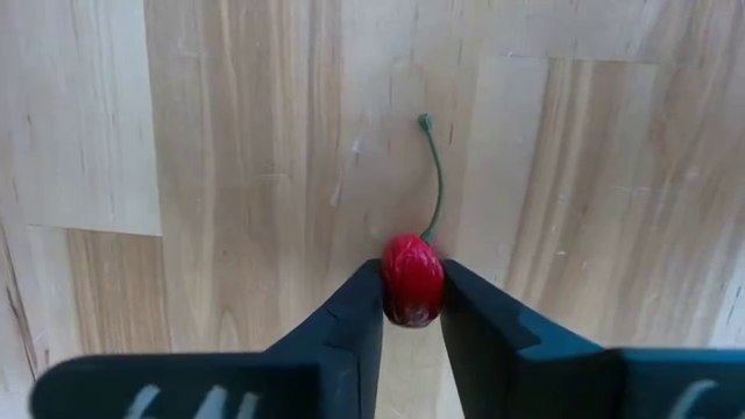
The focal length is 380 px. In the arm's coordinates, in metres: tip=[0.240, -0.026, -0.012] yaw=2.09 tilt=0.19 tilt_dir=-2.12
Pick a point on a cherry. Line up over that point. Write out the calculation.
Cherry: pixel (412, 279)
Where the gripper would land: (413, 274)
Gap right in the image: about -0.001 m
Gap up in the image: about 0.004 m
Image right, in the arm's axes = (cos(yaw), sin(yaw)) = (cos(2.09), sin(2.09)) = (-0.496, 0.868)
Image up, in the arm's axes = (-sin(yaw), cos(yaw)) = (-0.868, -0.496)
Move = gap right * image right + gap up * image up = -0.001 * (-0.496, 0.868) + 0.004 * (-0.868, -0.496) = (-0.003, -0.003) m
Target = tip + move = (0.240, -0.026) + (-0.003, -0.003) = (0.237, -0.029) m
Length of the move = sqrt((-0.003)^2 + (-0.003)^2) = 0.004 m
Lined up before moving (within 0.02 m)? 0.004 < 0.02, so yes
